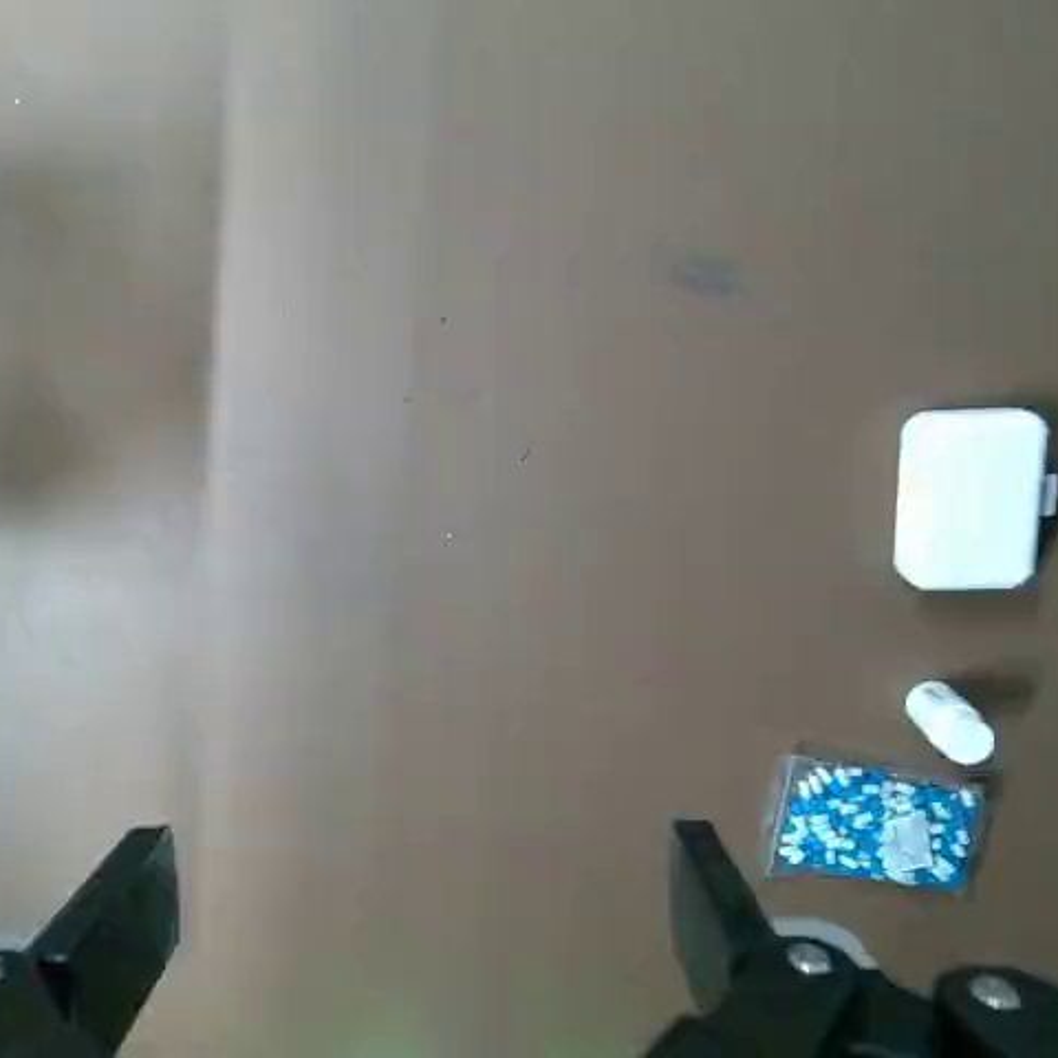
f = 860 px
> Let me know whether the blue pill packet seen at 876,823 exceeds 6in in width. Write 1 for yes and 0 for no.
0
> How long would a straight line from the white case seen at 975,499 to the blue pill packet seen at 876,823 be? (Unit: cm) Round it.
24cm
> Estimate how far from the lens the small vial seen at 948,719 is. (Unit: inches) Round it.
21in
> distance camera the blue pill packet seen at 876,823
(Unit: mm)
586mm
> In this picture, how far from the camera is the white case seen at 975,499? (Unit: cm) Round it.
51cm
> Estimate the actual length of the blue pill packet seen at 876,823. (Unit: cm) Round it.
14cm
